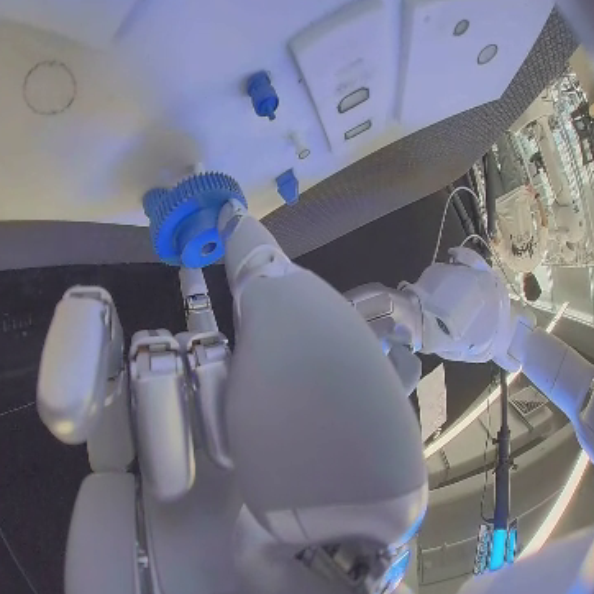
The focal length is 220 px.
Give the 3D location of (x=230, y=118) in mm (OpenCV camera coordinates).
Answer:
(-37, -88, 115)

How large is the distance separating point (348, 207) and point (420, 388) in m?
0.97

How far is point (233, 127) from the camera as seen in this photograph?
0.401 feet

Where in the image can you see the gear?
(191, 219)

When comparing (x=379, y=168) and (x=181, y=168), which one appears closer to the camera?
(x=181, y=168)

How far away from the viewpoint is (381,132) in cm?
17.9

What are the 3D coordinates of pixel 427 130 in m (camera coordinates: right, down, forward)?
(0.158, -0.153, 0.213)

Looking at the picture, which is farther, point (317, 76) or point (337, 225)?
point (337, 225)

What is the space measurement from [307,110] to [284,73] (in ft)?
0.13

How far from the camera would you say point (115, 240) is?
16.3 cm

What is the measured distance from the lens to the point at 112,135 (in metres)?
0.08

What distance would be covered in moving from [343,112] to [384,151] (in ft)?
0.42

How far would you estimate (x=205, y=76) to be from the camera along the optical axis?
0.265ft

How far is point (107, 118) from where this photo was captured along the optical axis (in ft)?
0.22

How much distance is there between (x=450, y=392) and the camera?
1114 millimetres

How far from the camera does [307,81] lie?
0.10m

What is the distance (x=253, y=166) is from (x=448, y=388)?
1416 millimetres

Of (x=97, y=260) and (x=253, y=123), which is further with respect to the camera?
(x=97, y=260)
